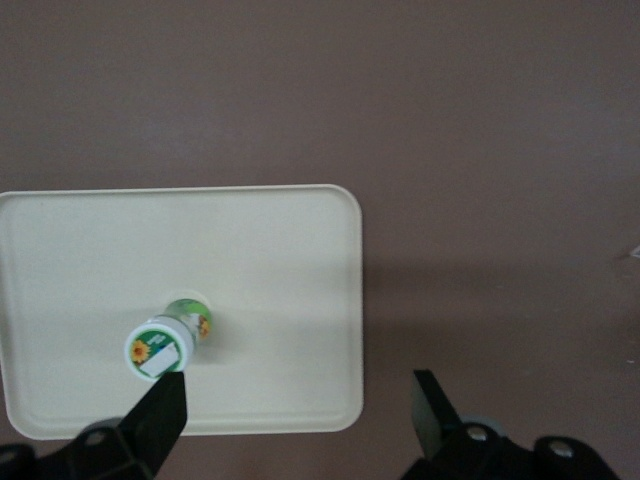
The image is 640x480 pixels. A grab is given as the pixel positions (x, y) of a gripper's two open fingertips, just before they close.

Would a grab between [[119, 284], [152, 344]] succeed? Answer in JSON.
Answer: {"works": false, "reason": "finger_hits_object"}

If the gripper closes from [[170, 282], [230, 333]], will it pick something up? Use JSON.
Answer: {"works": false, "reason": "misses"}

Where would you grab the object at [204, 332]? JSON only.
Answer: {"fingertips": [[140, 310], [197, 365]]}

